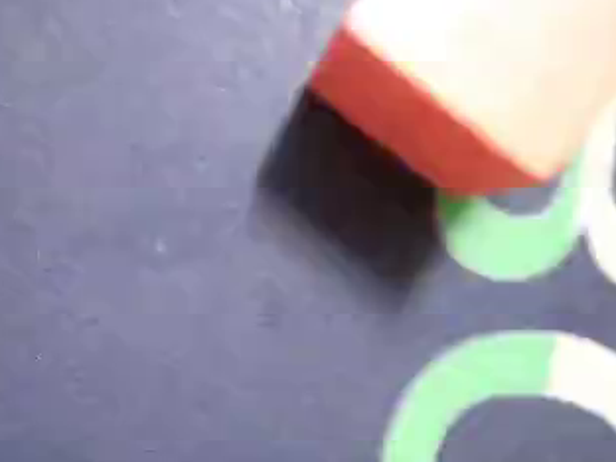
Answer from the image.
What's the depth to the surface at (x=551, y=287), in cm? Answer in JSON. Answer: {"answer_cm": 9.0}
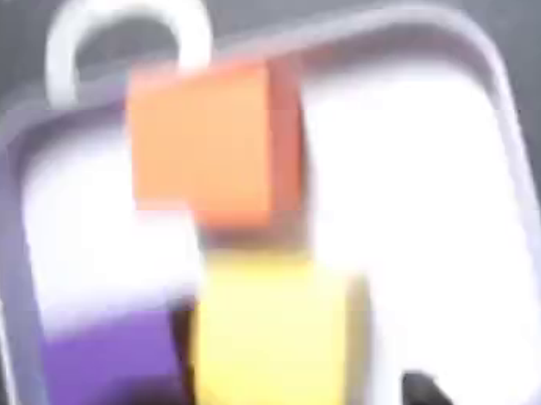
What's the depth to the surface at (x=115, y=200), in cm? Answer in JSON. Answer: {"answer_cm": 15.8}
